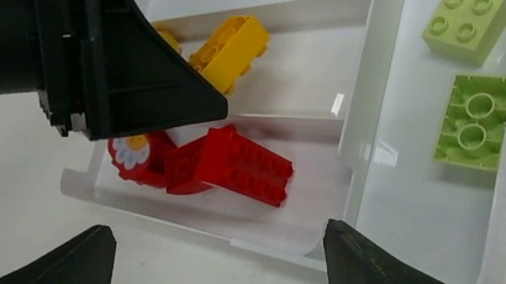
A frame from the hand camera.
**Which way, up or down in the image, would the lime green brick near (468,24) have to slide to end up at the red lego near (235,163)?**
down

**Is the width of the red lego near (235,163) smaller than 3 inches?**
Yes

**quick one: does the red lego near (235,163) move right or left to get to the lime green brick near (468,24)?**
right

